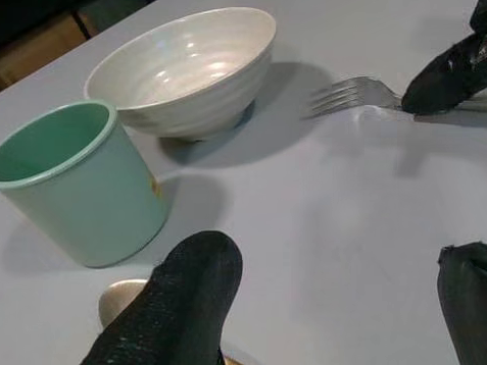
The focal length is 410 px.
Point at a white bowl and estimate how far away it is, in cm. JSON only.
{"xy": [184, 81], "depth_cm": 38.1}
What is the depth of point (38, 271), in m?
0.286
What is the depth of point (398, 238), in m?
0.236
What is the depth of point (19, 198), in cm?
21.5
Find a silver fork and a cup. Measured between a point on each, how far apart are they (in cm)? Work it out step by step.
Silver fork: at (361, 91), depth ≈ 34.4 cm
Cup: at (70, 168), depth ≈ 21.4 cm
Offset in the image plane ≈ 19.0 cm
Depth offset = 34.4 - 21.4 = 13.0 cm
Total distance = sqrt(offset in the image plane^2 + depth offset^2) = sqrt(19.0^2 + 13.0^2) = 23.0 cm
